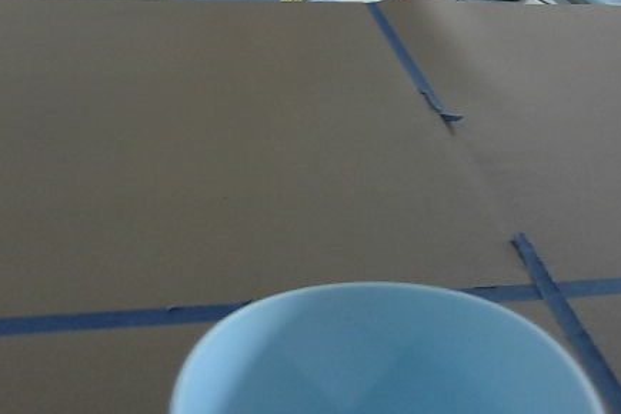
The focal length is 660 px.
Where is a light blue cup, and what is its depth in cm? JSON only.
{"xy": [311, 403], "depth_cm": 18.6}
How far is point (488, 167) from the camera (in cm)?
39.0
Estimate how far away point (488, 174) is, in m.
0.382
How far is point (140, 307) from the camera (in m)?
0.277
